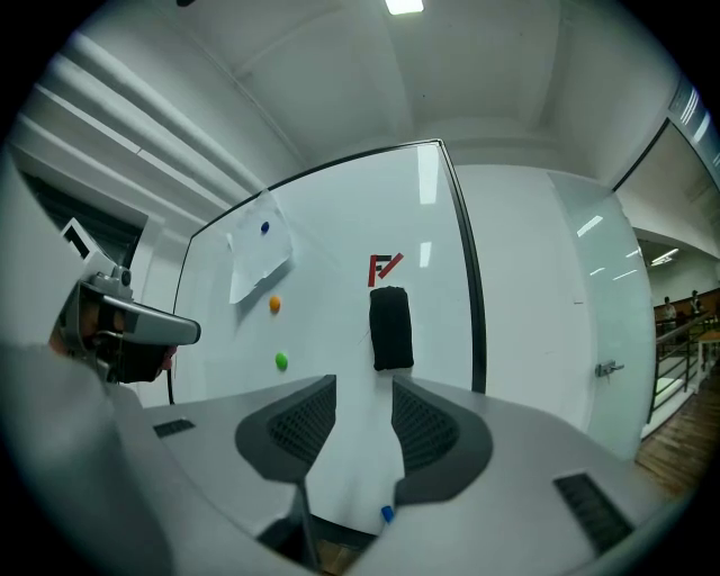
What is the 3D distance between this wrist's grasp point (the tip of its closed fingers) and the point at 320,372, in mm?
203

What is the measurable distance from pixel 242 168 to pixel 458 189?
1.018 metres

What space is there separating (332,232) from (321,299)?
14.1cm

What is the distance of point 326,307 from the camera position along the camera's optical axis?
0.984 ft

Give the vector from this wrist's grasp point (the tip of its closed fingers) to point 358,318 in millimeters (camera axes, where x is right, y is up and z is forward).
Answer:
(0, 7, 169)

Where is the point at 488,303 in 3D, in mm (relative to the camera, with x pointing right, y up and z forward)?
(685, -68, 800)

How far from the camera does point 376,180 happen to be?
1.099 feet

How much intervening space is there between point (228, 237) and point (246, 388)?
1.516 ft

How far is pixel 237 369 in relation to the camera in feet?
1.132

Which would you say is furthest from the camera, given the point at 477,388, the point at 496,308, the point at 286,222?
the point at 496,308

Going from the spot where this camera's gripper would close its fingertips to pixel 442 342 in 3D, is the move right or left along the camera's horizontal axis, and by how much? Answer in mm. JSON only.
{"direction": "right", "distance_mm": 122}

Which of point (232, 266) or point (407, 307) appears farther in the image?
point (232, 266)

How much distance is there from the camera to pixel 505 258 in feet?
2.679

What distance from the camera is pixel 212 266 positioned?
50.0cm

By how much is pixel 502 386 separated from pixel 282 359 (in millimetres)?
1028

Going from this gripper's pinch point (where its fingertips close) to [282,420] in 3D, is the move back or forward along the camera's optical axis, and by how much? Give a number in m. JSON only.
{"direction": "back", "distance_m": 0.053}

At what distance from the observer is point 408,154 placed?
0.326 metres

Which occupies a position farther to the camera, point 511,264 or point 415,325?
point 511,264

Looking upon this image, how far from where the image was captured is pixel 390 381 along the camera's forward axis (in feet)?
0.772

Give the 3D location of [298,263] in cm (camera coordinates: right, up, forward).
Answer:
(-13.6, 5.7, 34.6)

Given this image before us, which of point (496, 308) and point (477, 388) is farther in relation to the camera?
point (496, 308)

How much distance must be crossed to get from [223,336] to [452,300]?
0.558m

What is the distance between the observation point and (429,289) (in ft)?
0.820

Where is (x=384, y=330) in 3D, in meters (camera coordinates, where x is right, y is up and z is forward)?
(0.029, -0.053, 0.223)

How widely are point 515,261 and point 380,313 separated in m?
1.055

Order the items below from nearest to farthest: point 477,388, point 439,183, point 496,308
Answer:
1. point 477,388
2. point 439,183
3. point 496,308

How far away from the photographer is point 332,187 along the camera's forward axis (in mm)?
372
